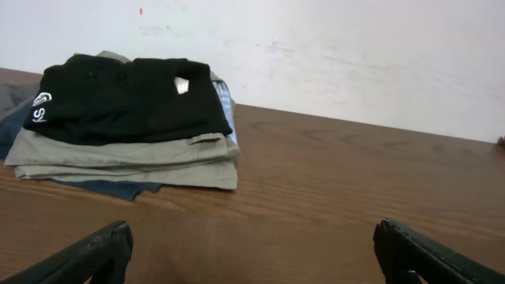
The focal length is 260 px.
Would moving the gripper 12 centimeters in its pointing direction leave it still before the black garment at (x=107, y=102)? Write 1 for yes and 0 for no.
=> 1
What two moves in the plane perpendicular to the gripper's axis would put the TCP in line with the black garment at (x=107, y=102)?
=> 18.3 centimeters left, then 2.2 centimeters down
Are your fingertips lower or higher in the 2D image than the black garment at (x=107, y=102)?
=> lower
